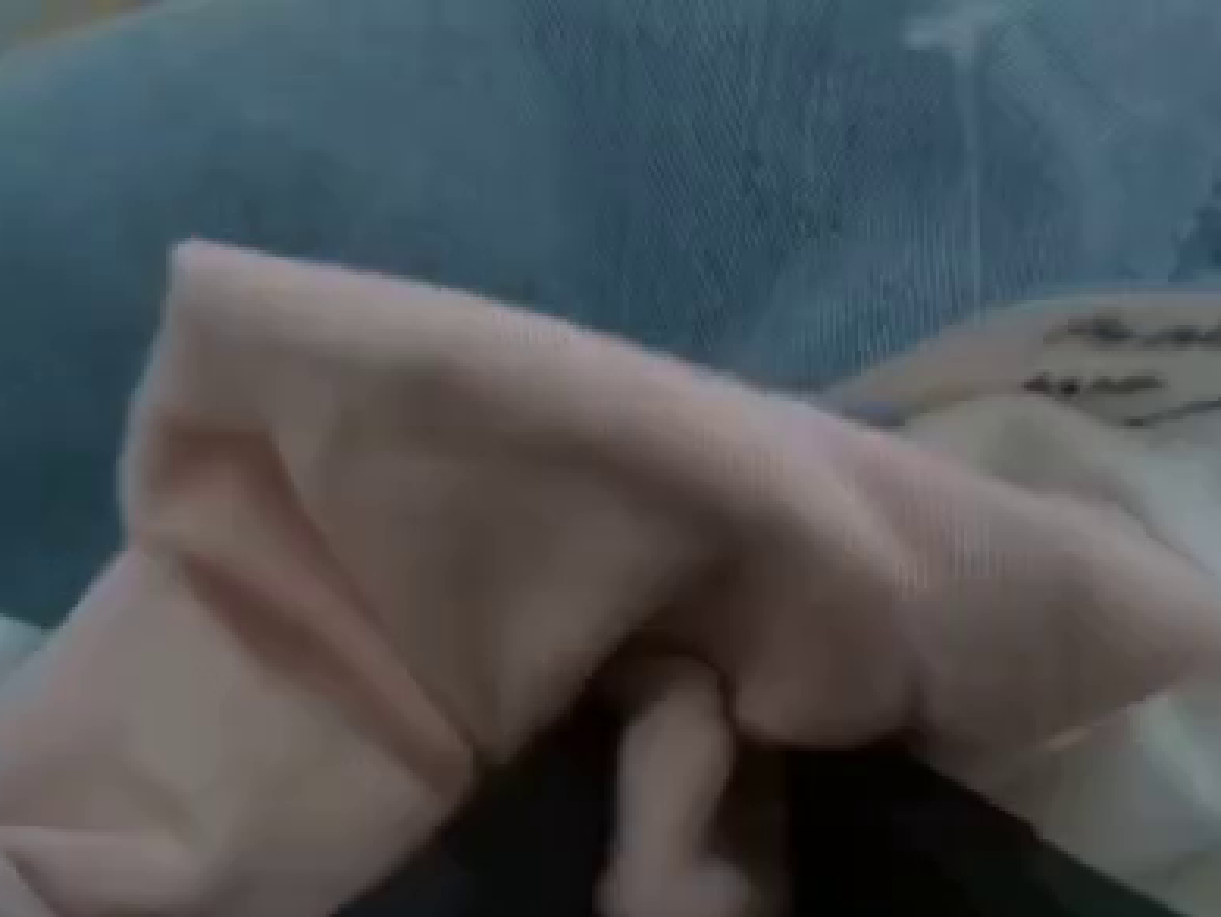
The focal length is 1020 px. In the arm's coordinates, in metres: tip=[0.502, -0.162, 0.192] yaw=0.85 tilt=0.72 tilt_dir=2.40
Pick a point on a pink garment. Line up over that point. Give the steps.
Pink garment: pixel (477, 517)
Where the gripper would land: (699, 739)
Gap right in the image ≈ -0.022 m
Gap up in the image ≈ 0.015 m
Image right, in the arm's axes = (cos(yaw), sin(yaw)) = (cos(0.85), sin(0.85)) = (0.660, 0.751)
Image up, in the arm's axes = (-sin(yaw), cos(yaw)) = (-0.751, 0.660)
Move = gap right · image right + gap up · image up = -0.022 · (0.660, 0.751) + 0.015 · (-0.751, 0.660) = (-0.026, -0.007) m
Target = tip + move = (0.502, -0.162) + (-0.026, -0.007) = (0.476, -0.169) m
Length of the move = √((-0.026)² + (-0.007)²) = 0.027 m
Lined up before moving (within 0.02 m)? 0.027 ≥ 0.02, so no
